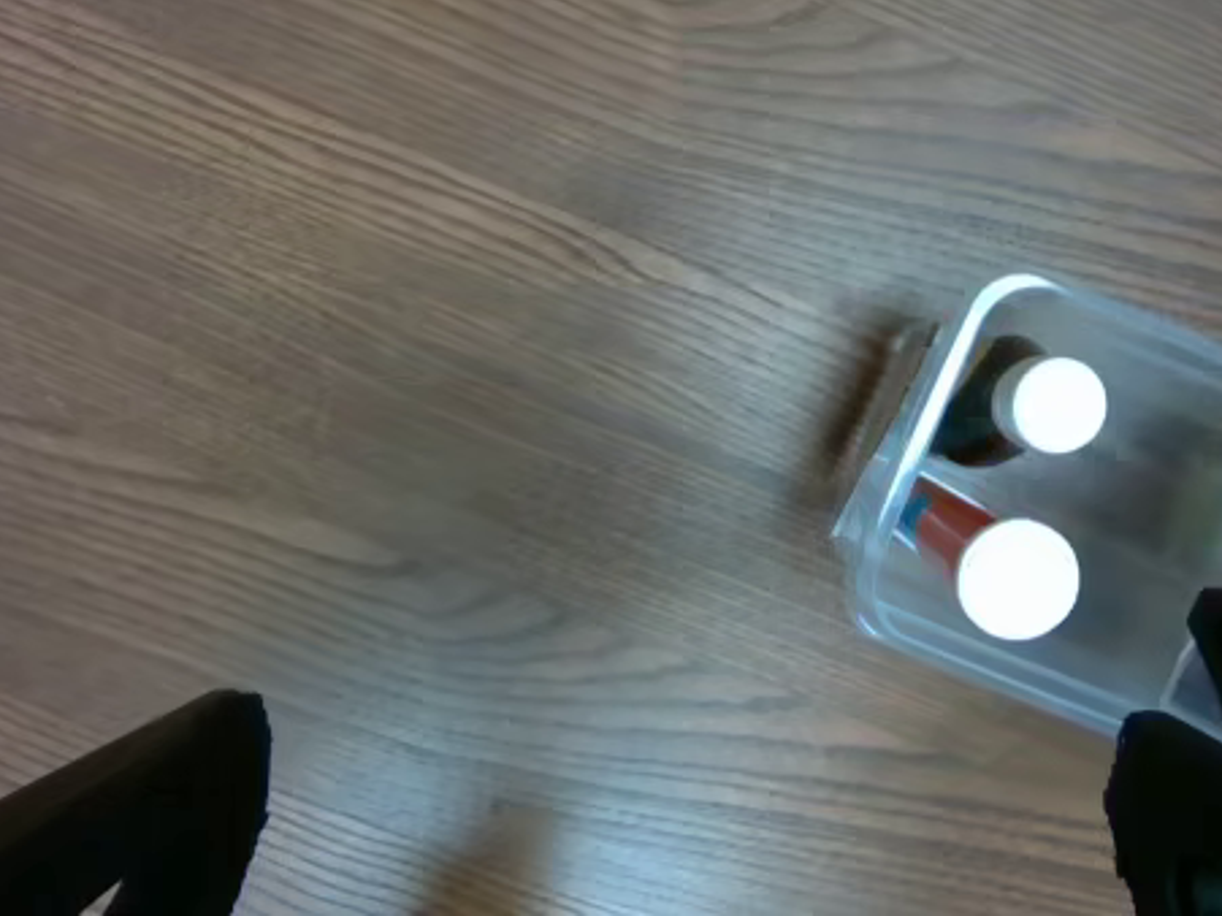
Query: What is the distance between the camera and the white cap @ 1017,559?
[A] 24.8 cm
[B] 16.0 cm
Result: A
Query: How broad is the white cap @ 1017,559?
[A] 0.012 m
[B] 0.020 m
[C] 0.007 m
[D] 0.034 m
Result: D
